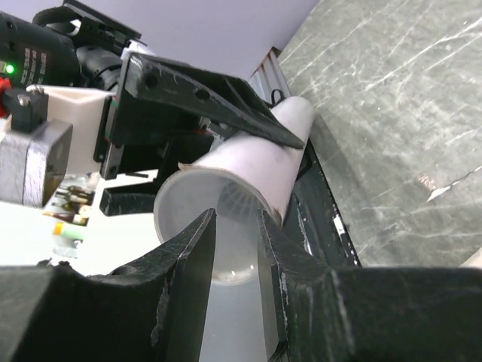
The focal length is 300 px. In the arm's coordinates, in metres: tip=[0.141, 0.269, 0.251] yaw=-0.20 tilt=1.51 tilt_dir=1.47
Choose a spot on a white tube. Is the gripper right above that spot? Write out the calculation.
White tube: pixel (246, 176)
Going straight down, the gripper lands at: (465, 284)
Error right in the picture ~ 0.013 m (measured parallel to the ground, though from here the point appears left of the landing spot)
Error up in the picture ~ 0.015 m
Picture right, in the arm's axes = (cos(yaw), sin(yaw)) = (cos(-0.20), sin(-0.20)) = (0.980, -0.199)
Picture up, in the arm's axes = (-sin(yaw), cos(yaw)) = (0.199, 0.980)
Move = error right * picture right + error up * picture up = 0.013 * (0.980, -0.199) + 0.015 * (0.199, 0.980) = (0.016, 0.012) m
Goal = tip + move = (0.141, 0.269) + (0.016, 0.012) = (0.157, 0.281) m
Distance to move = sqrt(0.016**2 + 0.012**2) = 0.02000 m
Lined up (within 0.02 m)? 0.02000 >= 0.02, so no
